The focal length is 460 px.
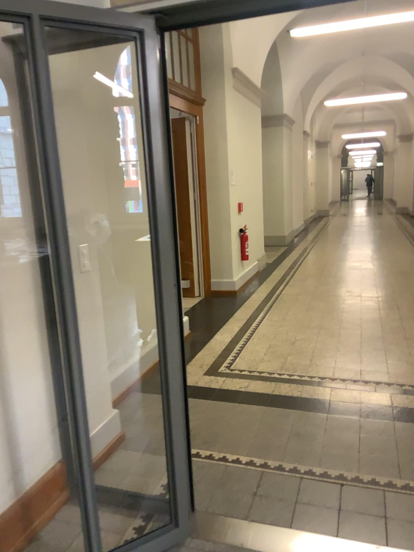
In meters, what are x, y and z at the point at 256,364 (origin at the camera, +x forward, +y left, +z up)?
(3.85, -0.43, -0.80)

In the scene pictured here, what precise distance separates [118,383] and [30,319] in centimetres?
43

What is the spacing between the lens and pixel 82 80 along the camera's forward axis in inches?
87.5

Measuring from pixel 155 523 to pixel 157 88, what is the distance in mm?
1846

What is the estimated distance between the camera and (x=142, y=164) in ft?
5.48

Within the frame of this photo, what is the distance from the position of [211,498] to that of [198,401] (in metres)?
1.05

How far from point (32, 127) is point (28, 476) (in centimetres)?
136

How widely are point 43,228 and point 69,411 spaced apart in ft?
2.22

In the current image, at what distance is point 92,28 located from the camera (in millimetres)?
1496

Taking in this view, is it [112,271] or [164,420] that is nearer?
[112,271]

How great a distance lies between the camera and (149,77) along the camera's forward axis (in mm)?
1645

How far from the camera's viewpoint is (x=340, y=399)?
3156mm

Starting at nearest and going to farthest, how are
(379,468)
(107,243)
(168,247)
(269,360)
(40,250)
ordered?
(40,250), (107,243), (168,247), (379,468), (269,360)

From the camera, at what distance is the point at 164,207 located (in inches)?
67.2

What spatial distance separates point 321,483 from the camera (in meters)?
2.30

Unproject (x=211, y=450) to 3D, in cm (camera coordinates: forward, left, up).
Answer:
(261, -3, -104)

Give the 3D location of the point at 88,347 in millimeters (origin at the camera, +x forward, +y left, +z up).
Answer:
(1663, 430, -282)

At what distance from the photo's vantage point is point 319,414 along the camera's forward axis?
2.97 metres

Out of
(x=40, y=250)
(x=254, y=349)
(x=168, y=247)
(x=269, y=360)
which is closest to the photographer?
(x=40, y=250)

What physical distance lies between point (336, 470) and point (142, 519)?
1027 millimetres

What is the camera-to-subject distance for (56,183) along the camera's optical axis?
150 cm

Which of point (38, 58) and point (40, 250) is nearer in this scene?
point (38, 58)

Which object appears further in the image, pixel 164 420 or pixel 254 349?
pixel 254 349
